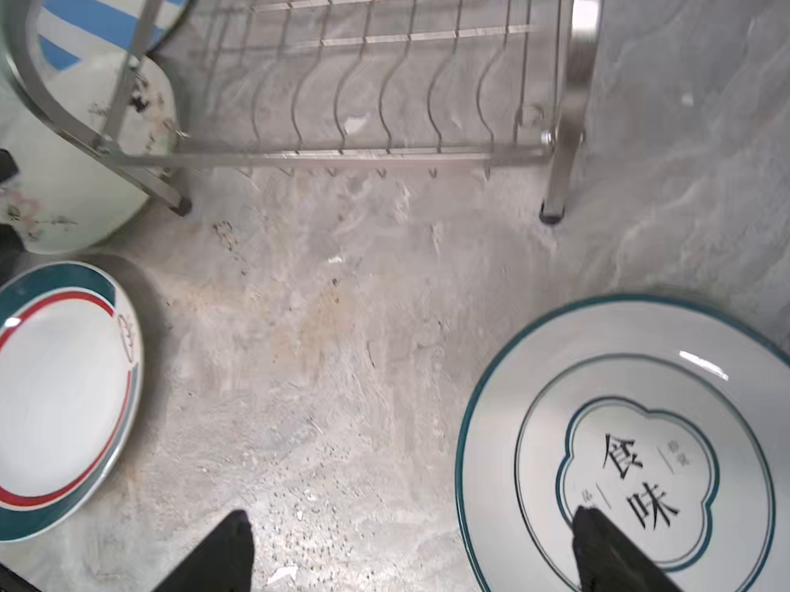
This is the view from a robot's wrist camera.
Would panning the wrist camera slightly right bring the plate at [640, 409] nearer the image centre?
Answer: Yes.
Swinging the camera left or right: which one points it more at the plate at [640, 409]?
Answer: Right.
